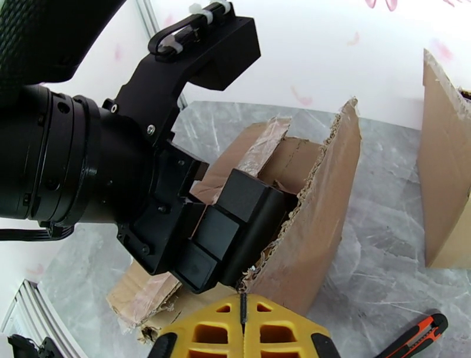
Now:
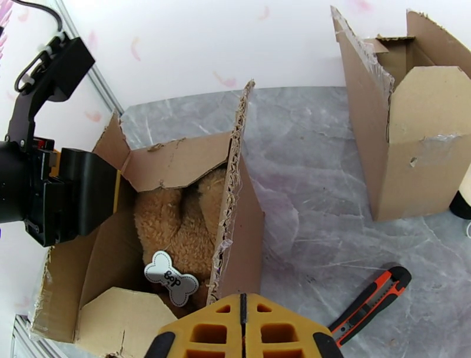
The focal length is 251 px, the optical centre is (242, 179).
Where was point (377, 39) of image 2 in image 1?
[459, 91]
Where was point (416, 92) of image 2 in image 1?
out of view
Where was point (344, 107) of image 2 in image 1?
[412, 150]
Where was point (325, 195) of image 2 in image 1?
[388, 234]
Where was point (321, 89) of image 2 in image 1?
[392, 127]
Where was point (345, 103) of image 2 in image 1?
[414, 146]
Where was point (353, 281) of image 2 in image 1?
[398, 322]
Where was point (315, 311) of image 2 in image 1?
[358, 346]
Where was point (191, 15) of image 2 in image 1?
[280, 23]
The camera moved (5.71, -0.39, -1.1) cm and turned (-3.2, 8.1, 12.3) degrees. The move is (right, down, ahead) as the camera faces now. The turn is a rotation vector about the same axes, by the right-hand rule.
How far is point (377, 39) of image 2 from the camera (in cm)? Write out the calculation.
Same point in image 1: (459, 91)
Lens distortion: too large to triangulate
Depth ≈ 29.1 cm
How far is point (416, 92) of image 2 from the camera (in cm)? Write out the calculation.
Same point in image 1: out of view, so can't triangulate
Depth ≈ 15.5 cm
